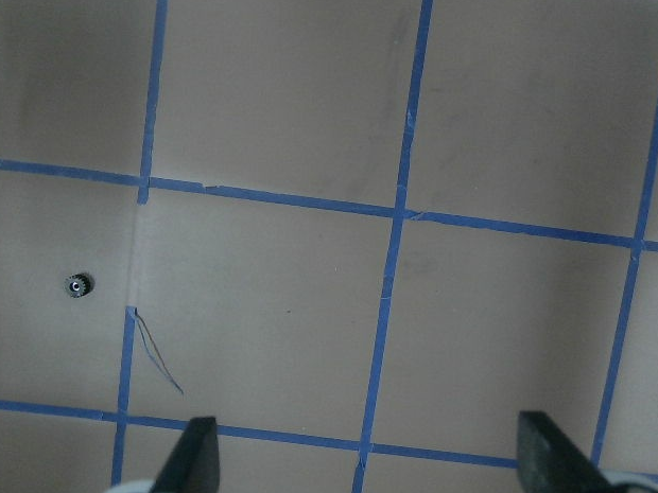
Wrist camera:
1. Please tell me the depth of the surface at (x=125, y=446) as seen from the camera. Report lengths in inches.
Approx. 19.7in
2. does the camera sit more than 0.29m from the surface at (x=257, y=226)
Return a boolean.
True
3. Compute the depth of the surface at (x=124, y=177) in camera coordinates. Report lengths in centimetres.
Approx. 47.2cm
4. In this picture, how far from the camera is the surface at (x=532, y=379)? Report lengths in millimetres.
Approx. 501mm
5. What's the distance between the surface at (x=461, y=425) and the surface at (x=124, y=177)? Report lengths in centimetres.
Approx. 41.5cm
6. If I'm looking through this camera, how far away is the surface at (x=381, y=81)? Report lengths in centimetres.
Approx. 46.7cm
